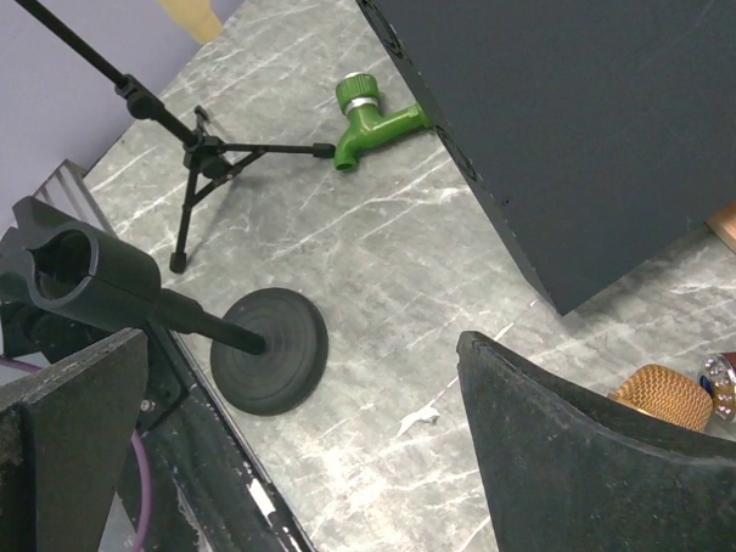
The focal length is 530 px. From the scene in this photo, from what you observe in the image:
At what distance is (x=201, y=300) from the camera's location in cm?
49.9

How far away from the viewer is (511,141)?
270 millimetres

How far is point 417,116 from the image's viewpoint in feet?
1.498

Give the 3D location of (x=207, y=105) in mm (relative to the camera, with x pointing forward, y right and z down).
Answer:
(592, -186, -197)

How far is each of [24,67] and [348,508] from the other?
1.894 feet

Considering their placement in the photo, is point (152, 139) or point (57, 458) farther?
point (152, 139)

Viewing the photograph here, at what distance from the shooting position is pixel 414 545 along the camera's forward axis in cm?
36.0

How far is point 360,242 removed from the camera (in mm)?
456

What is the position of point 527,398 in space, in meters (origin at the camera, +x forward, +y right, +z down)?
(0.101, 0.029, 0.023)

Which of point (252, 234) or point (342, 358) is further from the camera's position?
point (252, 234)

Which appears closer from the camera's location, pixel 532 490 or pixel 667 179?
pixel 532 490

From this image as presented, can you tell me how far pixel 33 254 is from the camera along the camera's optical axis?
23.9cm

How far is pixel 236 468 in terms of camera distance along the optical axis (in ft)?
1.393

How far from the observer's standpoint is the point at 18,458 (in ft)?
0.266

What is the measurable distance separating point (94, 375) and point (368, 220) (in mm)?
363

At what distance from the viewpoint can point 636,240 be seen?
0.329 meters

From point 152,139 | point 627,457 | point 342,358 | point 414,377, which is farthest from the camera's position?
point 152,139

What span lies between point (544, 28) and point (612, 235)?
0.133m

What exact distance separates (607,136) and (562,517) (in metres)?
0.245

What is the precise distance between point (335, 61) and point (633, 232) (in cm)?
34.6

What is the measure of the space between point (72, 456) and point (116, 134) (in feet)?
2.212

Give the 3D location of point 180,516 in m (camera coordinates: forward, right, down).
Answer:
(0.421, -0.155, 0.198)

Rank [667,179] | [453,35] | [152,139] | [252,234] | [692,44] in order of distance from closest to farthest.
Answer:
1. [453,35]
2. [692,44]
3. [667,179]
4. [252,234]
5. [152,139]
